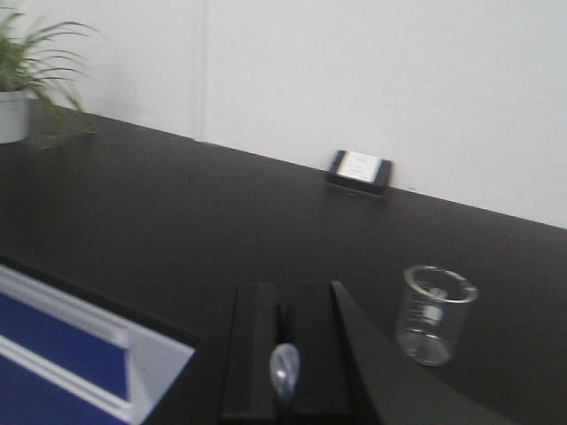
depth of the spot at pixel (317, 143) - 1172 millimetres
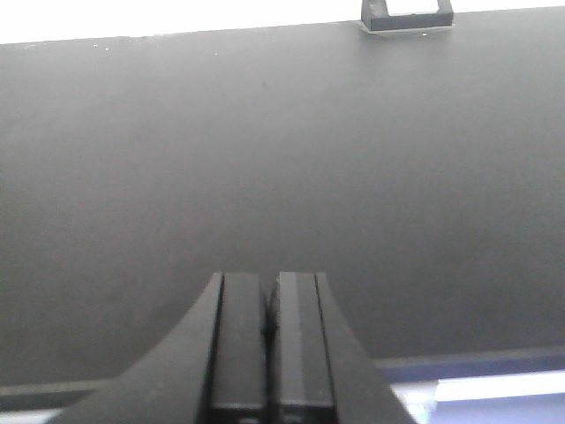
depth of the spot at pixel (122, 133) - 528 millimetres
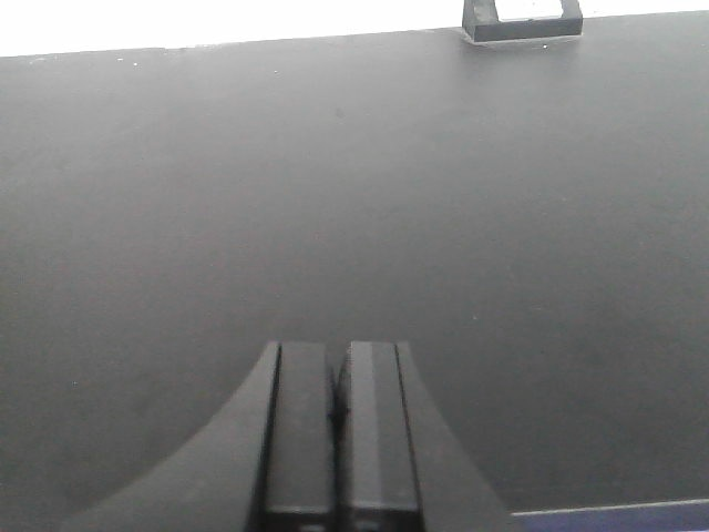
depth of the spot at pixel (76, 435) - 274 millimetres
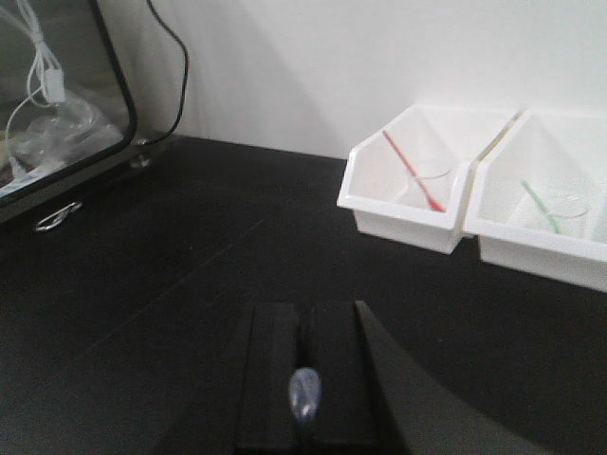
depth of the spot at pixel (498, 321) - 454 millimetres
